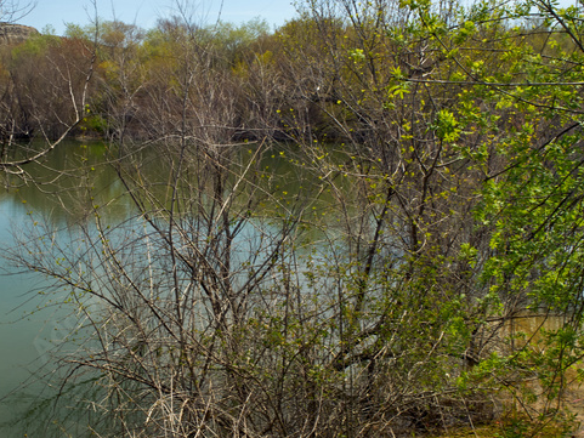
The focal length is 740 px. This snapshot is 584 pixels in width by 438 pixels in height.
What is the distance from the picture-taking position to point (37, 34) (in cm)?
1274

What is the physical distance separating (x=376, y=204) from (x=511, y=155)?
122 inches

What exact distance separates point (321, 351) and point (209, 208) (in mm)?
2192

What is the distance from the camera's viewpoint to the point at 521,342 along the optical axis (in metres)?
8.24

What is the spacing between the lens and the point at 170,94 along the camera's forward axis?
345 inches

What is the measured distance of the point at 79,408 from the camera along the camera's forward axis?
983 centimetres

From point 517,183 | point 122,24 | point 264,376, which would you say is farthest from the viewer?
point 122,24

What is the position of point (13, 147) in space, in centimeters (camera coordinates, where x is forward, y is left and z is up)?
(591, 227, 59)

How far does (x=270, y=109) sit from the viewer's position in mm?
8714

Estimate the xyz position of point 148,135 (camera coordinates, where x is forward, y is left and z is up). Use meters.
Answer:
(8.60, 1.68, 0.97)

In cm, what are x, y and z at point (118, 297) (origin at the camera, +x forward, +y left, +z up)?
(807, 194, -88)

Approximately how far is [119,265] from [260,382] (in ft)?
6.51

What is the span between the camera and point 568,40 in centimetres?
677

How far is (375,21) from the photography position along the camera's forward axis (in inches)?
421

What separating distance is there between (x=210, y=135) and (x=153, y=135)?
35.7 inches

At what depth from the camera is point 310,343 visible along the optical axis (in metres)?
6.98

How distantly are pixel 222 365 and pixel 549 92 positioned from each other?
160 inches

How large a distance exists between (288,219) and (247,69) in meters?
4.03

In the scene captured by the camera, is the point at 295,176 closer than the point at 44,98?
No

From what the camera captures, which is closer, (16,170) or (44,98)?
(16,170)

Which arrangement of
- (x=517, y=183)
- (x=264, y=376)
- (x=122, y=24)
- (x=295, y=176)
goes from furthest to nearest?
(x=295, y=176) → (x=122, y=24) → (x=264, y=376) → (x=517, y=183)

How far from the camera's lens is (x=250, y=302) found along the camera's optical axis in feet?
26.1
